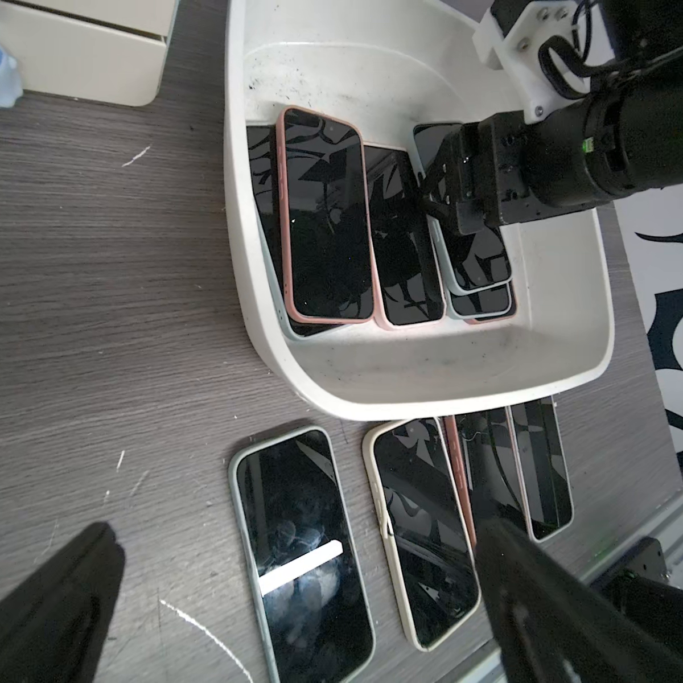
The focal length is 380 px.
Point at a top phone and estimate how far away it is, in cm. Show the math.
Pixel: (328, 266)
Edge pixels: (320, 114), (331, 323)
Size in pixels = √((331 - 320)² + (323 - 114)²) = 209 px
True size ≈ 14.9 cm
Distance = focal length × true size / size in pixels = 380 × 14.9 / 209 = 27.1 cm
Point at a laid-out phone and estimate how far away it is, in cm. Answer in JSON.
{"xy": [313, 613], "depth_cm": 24.3}
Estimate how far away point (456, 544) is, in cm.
30.4
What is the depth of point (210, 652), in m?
0.216
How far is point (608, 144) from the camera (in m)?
0.199
